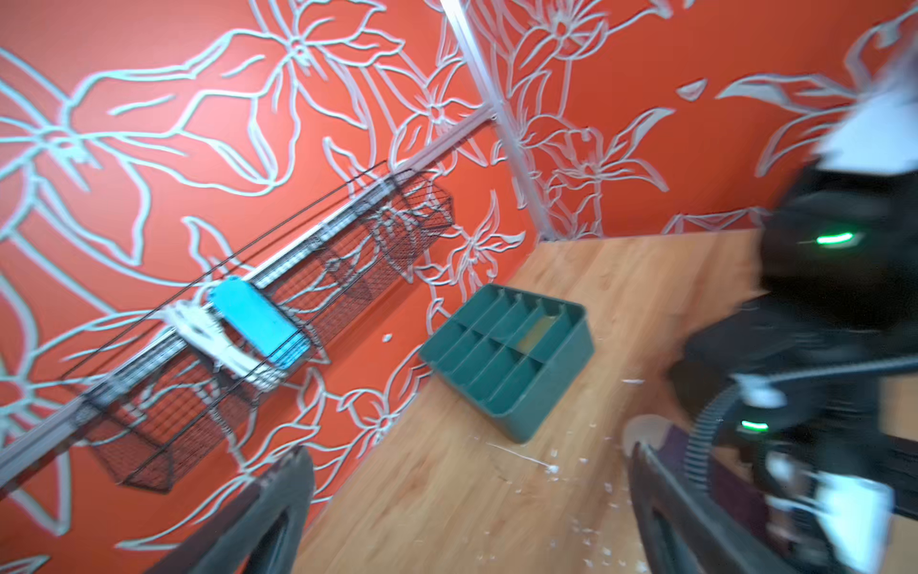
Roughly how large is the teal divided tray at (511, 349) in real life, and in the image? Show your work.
Actual span ≈ 23.8 cm
Opposite edges: (469, 400), (557, 299)
Span in the image = √((557 - 469)² + (400 - 299)²) = 134 px
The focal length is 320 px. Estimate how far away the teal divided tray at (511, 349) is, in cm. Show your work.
Distance from the camera = focal length · actual span / span in the image = 320 · 23.8 / 134 = 56.8 cm
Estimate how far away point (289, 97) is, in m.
0.573
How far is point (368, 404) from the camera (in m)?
0.696
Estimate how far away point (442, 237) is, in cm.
80.7
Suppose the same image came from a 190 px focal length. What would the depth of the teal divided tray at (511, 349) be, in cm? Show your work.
Distance from the camera = focal length · actual span / span in the image = 190 · 23.8 / 134 = 33.7 cm
